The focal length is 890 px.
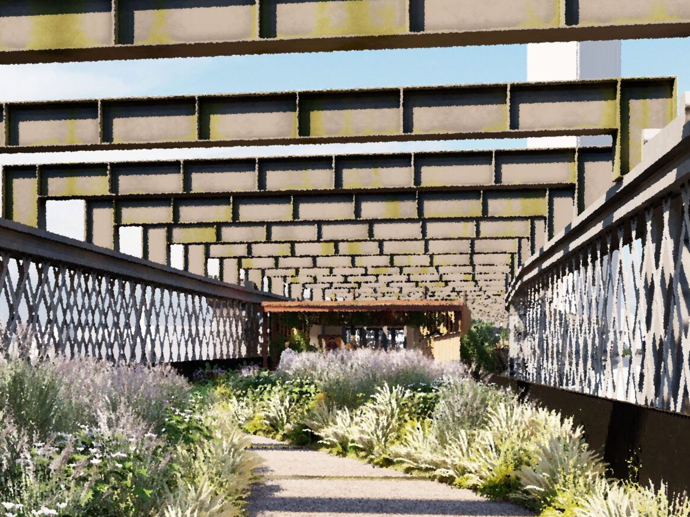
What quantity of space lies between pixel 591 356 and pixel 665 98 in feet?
17.4

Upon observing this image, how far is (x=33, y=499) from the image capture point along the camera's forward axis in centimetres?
609

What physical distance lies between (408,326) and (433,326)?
4.54ft

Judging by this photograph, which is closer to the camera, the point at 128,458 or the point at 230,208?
the point at 128,458

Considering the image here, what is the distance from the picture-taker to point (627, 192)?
12984 millimetres

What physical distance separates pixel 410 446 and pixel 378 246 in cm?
2555

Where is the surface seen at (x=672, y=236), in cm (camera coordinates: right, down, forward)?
(399, -27, 1131)

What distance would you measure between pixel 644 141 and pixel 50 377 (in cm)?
862

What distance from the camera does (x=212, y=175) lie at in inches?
1002

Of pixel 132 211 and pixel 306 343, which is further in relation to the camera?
pixel 306 343

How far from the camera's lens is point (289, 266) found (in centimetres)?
4467

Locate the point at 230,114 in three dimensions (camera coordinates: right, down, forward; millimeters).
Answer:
(-2417, -3038, 18662)

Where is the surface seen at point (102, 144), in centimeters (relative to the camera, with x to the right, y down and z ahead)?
(-510, -241, 1850)

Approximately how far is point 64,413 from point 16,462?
2.36m

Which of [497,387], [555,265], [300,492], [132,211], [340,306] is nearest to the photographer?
[300,492]

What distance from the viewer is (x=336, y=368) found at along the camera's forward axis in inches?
742

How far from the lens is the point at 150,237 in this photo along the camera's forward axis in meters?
33.8

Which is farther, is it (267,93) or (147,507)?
(267,93)

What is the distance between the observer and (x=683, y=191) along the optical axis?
1061cm

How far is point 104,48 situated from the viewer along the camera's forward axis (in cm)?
1280

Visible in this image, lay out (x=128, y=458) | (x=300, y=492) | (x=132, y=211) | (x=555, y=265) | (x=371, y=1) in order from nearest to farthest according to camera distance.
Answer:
(x=128, y=458)
(x=300, y=492)
(x=371, y=1)
(x=555, y=265)
(x=132, y=211)

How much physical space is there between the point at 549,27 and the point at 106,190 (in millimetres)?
15578

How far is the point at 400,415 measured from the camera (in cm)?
1507
